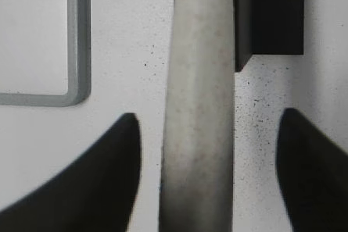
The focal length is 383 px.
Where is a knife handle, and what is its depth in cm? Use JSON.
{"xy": [197, 46], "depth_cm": 9.7}
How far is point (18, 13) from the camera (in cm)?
24.8
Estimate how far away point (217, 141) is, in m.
0.098
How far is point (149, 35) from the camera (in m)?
0.244
